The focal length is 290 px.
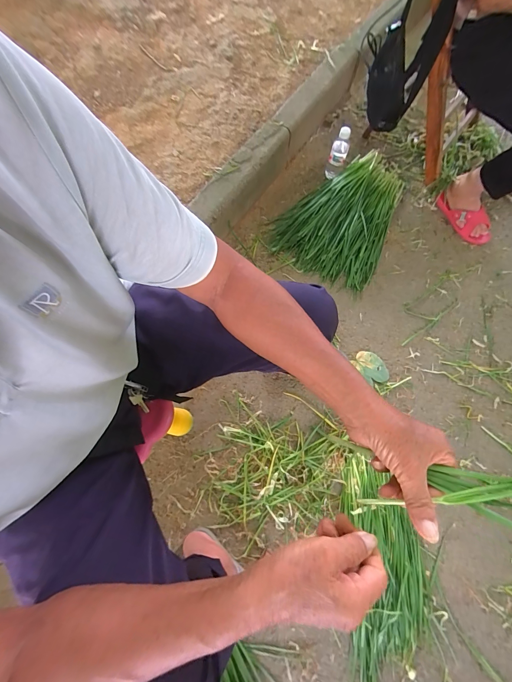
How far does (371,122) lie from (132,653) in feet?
4.589

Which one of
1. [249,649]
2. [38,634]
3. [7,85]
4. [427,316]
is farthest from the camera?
[427,316]

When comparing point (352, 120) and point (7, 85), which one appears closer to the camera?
point (7, 85)

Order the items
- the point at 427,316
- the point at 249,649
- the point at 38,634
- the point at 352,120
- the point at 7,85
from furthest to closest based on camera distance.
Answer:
the point at 352,120 → the point at 427,316 → the point at 249,649 → the point at 38,634 → the point at 7,85

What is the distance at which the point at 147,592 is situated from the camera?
28.6 centimetres

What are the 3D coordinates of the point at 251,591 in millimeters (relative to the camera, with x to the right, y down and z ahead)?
(-4, 217, 253)

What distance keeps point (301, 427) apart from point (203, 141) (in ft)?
3.188

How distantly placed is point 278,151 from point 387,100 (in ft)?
1.258

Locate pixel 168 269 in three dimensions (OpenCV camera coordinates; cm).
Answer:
(-8.8, -7.2, 29.5)

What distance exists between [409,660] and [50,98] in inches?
43.02

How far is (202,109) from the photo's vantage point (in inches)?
40.27

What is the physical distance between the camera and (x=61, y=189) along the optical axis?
7.68 inches

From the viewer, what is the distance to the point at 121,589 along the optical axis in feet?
0.963

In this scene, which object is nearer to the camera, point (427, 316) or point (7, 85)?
point (7, 85)

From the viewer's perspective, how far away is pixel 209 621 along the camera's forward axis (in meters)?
0.245

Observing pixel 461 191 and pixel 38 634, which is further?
pixel 461 191

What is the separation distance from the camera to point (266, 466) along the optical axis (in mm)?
773

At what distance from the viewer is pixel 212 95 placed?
103.3 cm

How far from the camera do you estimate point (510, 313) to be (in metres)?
0.939

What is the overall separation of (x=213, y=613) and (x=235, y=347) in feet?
0.915

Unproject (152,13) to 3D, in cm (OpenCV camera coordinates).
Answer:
(-41.7, -131.8, 117.8)

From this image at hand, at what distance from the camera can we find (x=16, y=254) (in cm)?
20.3

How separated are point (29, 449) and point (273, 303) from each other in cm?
28.7
